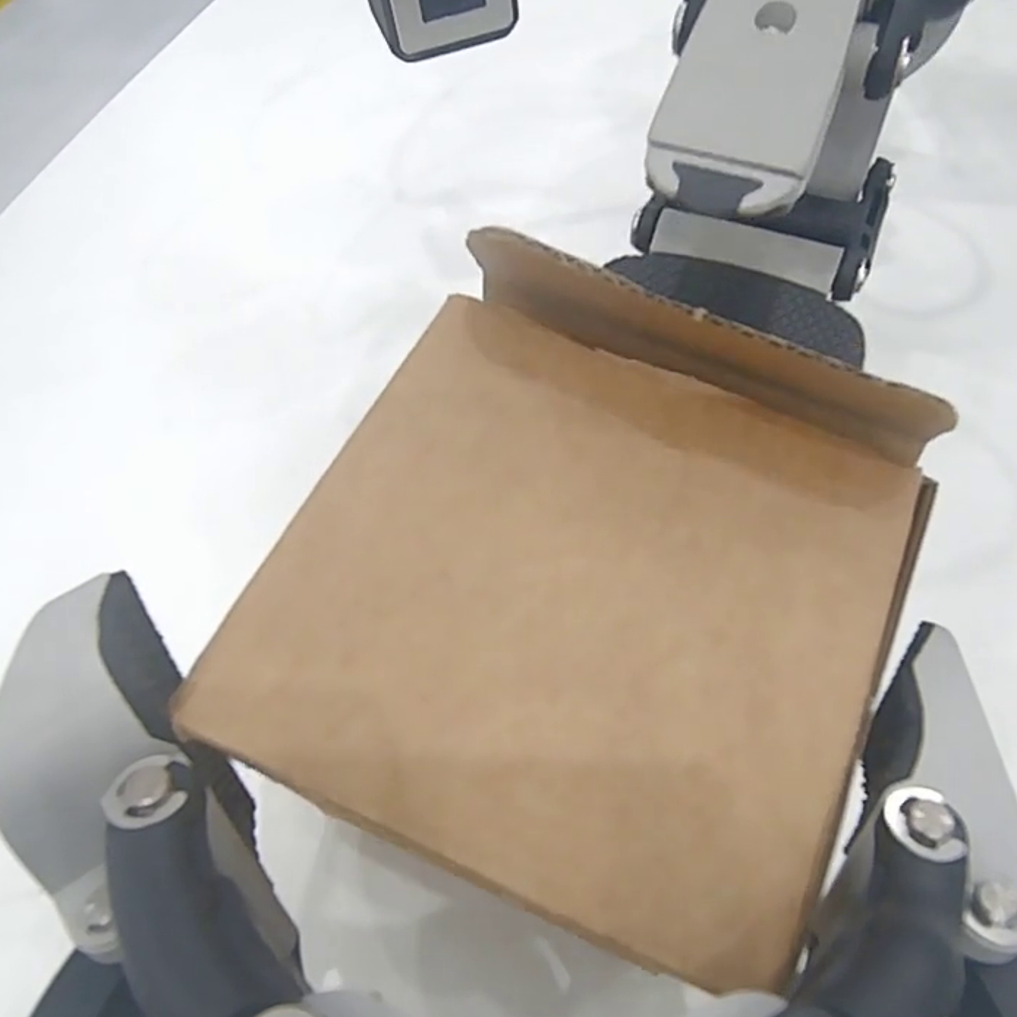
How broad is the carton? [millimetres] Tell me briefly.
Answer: 84 millimeters, roughly.
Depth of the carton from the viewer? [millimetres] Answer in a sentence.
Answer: It's roughly 93 millimeters from the lens.
